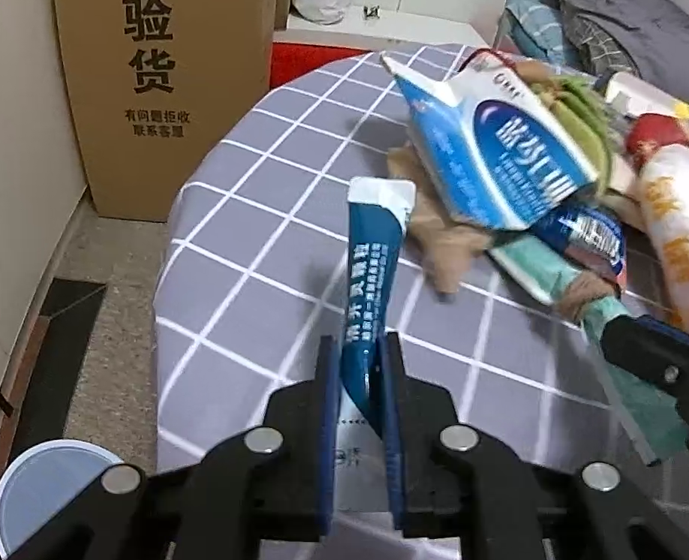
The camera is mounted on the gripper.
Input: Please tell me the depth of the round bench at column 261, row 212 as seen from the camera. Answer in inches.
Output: 8.4 in
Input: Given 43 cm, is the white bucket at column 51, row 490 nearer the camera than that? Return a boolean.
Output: false
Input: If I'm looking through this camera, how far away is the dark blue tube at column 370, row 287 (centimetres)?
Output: 13.6 cm
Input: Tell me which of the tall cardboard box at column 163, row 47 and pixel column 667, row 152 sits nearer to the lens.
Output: pixel column 667, row 152
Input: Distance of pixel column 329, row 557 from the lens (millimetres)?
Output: 124 mm
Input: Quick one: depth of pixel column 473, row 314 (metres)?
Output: 0.192 m
